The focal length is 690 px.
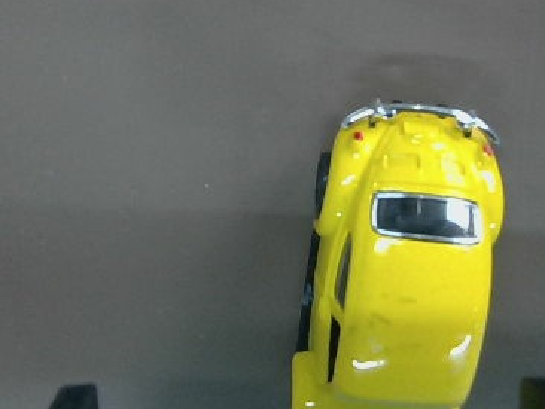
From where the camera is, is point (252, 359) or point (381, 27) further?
point (252, 359)

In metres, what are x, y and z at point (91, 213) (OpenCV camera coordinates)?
(-0.052, 0.003, 0.199)

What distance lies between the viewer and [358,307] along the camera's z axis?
0.553 feet

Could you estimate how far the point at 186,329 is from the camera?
0.212 metres

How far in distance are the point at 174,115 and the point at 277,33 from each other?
3.6cm

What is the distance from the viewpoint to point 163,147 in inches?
7.59

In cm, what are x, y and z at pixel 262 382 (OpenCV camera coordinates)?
(-0.3, 5.5, 21.8)

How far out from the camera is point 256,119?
0.190 m

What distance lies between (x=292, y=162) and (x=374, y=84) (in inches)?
1.25

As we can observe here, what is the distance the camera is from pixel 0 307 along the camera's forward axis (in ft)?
0.686

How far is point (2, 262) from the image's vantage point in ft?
0.670

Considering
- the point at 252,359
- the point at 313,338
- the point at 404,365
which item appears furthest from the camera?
the point at 252,359

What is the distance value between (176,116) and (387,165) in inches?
2.38

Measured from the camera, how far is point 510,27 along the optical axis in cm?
18.2

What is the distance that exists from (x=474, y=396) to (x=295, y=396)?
0.061 meters

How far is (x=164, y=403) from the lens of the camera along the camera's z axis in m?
0.220

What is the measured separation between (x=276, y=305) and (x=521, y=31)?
0.342 ft

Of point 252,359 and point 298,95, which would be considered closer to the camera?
point 298,95

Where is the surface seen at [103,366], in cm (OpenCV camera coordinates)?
(-5.2, 5.0, 21.6)

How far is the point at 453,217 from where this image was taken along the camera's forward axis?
166mm

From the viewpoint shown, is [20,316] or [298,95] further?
[20,316]

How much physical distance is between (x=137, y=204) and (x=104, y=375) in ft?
0.188

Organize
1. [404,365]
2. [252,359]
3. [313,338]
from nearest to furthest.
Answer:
1. [404,365]
2. [313,338]
3. [252,359]
